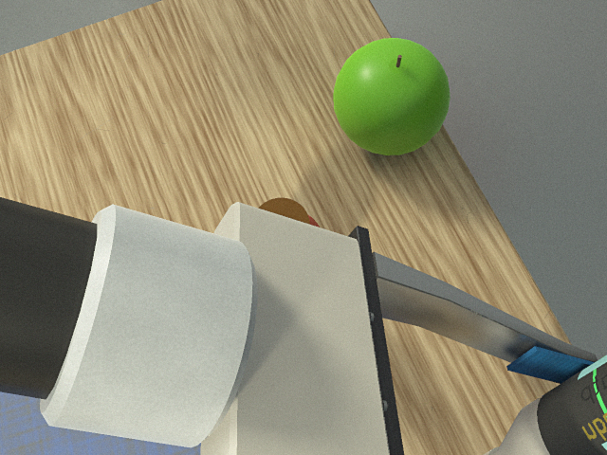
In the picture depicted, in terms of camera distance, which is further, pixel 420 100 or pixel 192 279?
pixel 420 100

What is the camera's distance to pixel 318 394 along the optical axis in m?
0.199

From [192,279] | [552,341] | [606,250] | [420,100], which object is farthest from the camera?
[606,250]

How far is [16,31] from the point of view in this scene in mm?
1336

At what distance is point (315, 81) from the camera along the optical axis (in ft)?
1.653

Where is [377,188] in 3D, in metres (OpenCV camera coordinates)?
(0.053, -0.028, 0.471)

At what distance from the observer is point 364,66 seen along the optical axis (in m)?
0.427

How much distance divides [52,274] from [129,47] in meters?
0.388

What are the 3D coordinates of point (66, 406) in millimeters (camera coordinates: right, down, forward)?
(-60, 46, 168)

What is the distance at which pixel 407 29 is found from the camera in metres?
1.334

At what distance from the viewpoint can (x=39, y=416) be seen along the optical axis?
0.411 meters

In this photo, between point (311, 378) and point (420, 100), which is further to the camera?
point (420, 100)

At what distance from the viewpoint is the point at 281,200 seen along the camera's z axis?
1.132 feet

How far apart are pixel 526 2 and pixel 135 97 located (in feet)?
3.622

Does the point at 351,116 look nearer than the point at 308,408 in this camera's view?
No

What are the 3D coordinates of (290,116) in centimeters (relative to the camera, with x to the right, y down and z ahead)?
(-1.0, -8.4, 49.3)

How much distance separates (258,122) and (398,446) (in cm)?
32.9

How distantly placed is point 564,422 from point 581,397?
0.042 feet

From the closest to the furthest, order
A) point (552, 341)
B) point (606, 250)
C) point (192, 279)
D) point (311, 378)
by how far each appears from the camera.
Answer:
point (192, 279)
point (311, 378)
point (552, 341)
point (606, 250)

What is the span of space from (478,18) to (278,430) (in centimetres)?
130.8

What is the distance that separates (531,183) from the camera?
1207 millimetres

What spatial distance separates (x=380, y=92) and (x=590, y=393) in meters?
0.230

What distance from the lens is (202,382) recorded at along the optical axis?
0.572 feet
